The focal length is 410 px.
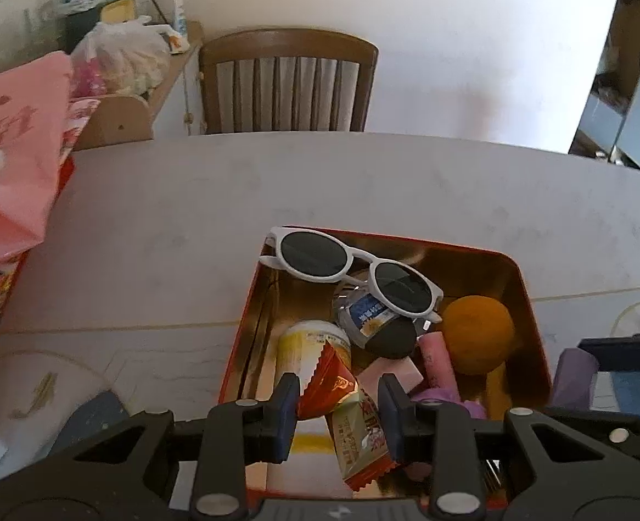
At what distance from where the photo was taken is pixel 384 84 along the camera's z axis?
1115 millimetres

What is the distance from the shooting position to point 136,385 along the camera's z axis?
0.254m

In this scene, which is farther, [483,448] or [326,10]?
[326,10]

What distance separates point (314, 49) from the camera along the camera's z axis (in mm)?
950

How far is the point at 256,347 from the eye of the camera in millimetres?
240

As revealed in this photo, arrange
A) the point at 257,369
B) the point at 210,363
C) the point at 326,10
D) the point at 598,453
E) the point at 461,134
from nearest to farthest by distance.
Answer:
the point at 598,453
the point at 257,369
the point at 210,363
the point at 326,10
the point at 461,134

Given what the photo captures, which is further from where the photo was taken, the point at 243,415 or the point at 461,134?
the point at 461,134

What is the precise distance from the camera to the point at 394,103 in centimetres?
115.9

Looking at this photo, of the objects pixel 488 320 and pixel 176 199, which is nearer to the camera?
pixel 488 320

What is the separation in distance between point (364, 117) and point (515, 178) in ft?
2.134

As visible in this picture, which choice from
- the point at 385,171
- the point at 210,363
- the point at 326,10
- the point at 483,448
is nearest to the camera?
the point at 483,448

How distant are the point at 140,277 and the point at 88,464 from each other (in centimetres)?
28.7

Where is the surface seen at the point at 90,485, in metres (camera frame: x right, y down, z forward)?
(-0.041, 0.039, 0.056)

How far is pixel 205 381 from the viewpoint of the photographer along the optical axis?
261 millimetres

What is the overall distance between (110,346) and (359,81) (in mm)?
925

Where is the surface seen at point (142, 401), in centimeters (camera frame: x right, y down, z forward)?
(-11.9, 9.2, 24.5)

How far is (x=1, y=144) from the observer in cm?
26.0

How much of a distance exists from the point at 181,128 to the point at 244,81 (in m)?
0.333

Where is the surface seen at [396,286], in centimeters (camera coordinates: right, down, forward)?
(4.8, 1.6, 25.8)

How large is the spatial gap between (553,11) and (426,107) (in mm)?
545

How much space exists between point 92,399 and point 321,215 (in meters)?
0.262

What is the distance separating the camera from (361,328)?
243 millimetres

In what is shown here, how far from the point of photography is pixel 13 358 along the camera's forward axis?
0.835 feet
